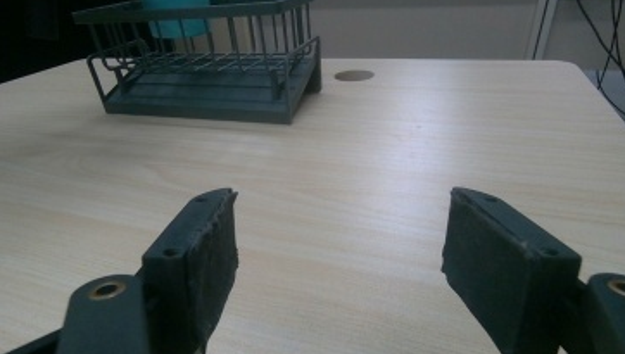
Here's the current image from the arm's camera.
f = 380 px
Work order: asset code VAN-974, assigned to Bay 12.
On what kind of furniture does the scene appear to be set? The scene appears to be set on a table or desk.
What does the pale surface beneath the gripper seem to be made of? Light wood or wood-effect laminate
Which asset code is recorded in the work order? The asset code recorded in the work order is VAN-974.
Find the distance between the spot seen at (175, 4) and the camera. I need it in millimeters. Around 377 millimetres
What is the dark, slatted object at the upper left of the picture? A dish rack
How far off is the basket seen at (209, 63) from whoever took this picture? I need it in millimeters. Around 465 millimetres
